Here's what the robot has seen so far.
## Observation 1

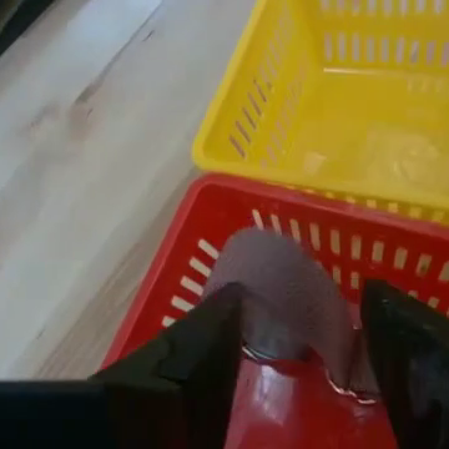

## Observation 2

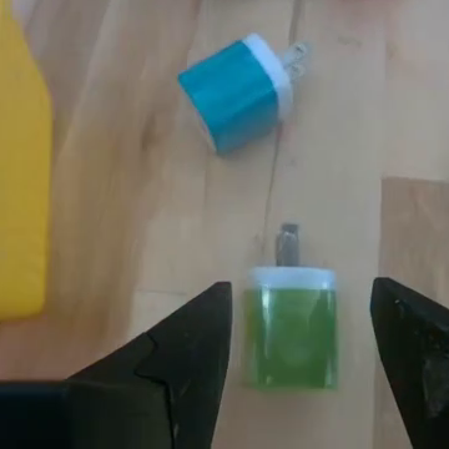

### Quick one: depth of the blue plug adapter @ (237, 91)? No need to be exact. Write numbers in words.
six inches

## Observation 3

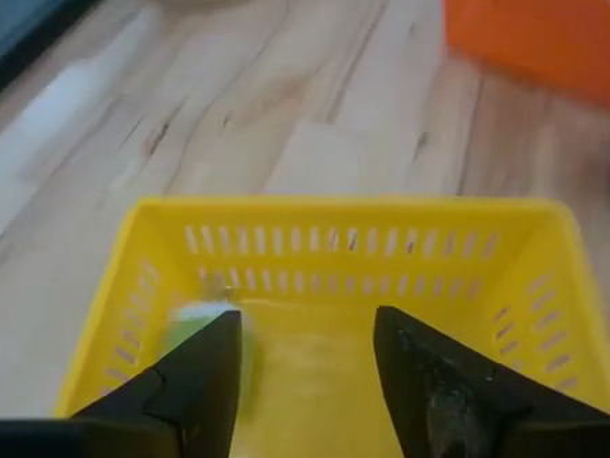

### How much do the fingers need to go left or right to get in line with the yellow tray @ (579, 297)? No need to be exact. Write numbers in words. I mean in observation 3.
right by three inches

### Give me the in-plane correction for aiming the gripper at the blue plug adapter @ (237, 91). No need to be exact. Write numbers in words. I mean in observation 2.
left by one inch, up by two inches

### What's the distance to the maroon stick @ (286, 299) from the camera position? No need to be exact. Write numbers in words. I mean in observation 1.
four inches

